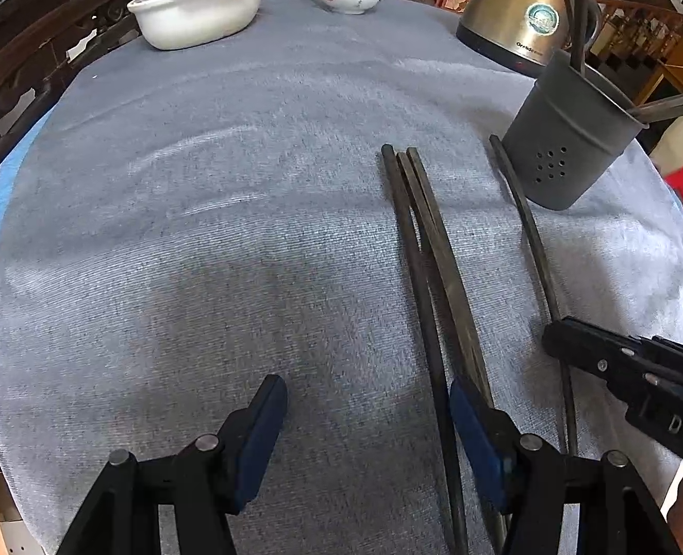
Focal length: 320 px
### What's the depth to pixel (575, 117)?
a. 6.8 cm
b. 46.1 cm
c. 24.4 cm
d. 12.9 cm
d. 12.9 cm

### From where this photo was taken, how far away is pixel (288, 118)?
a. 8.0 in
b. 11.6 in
a. 8.0 in

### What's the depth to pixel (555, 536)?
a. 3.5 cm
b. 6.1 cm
a. 3.5 cm

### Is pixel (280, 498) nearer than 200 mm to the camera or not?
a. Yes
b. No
a. Yes

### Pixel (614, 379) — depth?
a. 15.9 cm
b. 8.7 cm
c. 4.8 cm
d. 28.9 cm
b. 8.7 cm

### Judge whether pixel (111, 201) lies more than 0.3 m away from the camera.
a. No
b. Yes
a. No

